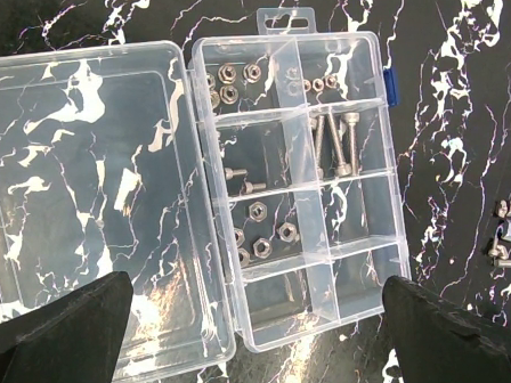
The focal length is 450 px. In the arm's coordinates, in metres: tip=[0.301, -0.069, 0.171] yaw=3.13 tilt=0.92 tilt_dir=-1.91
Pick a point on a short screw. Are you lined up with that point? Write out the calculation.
Short screw: pixel (242, 172)
Going straight down, the gripper lands at: (165, 256)
Offset right in the picture ≈ 0.052 m
Offset up in the picture ≈ 0.059 m
Picture right, in the arm's axes = (cos(yaw), sin(yaw)) = (cos(3.13), sin(3.13)) = (-1.000, 0.012)
Picture up, in the arm's axes = (-sin(yaw), cos(yaw)) = (-0.012, -1.000)
Move = offset right × picture right + offset up × picture up = 0.052 × (-1.000, 0.012) + 0.059 × (-0.012, -1.000) = (-0.053, -0.058) m
New position = tip + move = (0.301, -0.069) + (-0.053, -0.058) = (0.248, -0.127) m
Length of the move = √((-0.053)² + (-0.058)²) = 0.079 m
Lined up (within 0.02 m)? 0.079 ≥ 0.02, so no
